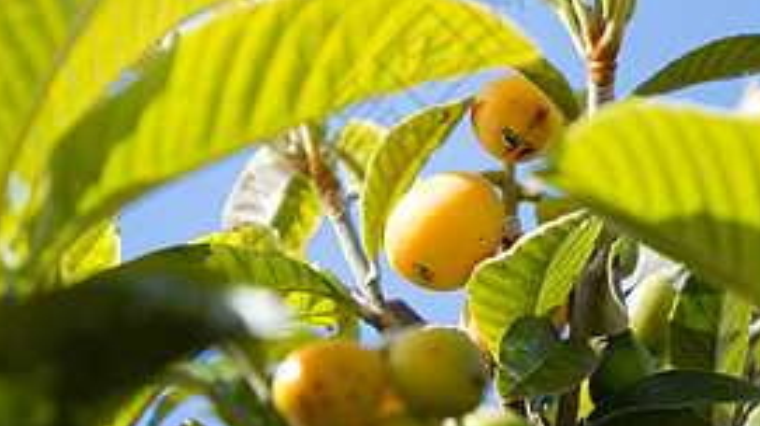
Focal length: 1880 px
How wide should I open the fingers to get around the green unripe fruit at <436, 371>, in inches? 1.3
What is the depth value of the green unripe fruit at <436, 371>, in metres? 0.572
